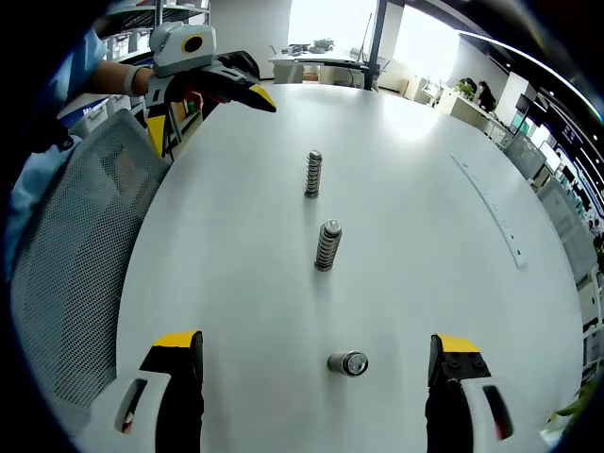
[request] How far is pixel (332, 413) from where the picture was taken?
A: 4.5 inches B: 9.2 inches C: 19.0 inches
[reply] A
[request] How far is pixel (459, 280) from where the picture was taken?
A: 11.8 inches B: 19.3 inches C: 4.5 inches D: 7.3 inches
[reply] D
[request] How far is pixel (353, 391) from where the picture was taken?
A: 8.1 inches B: 13.2 inches C: 4.9 inches
[reply] C
